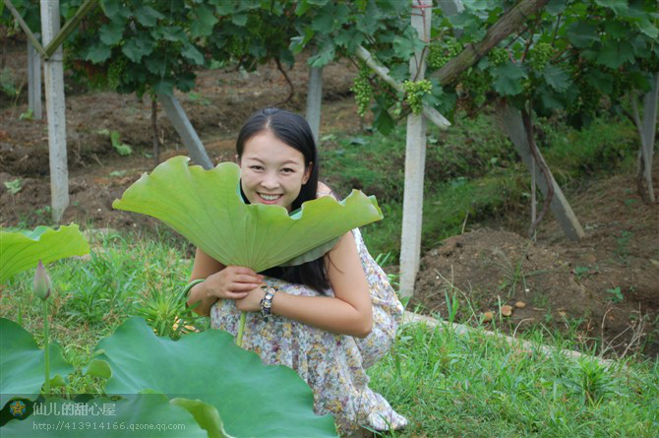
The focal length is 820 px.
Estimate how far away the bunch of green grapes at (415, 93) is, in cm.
422.3
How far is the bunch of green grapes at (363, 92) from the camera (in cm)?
457.4
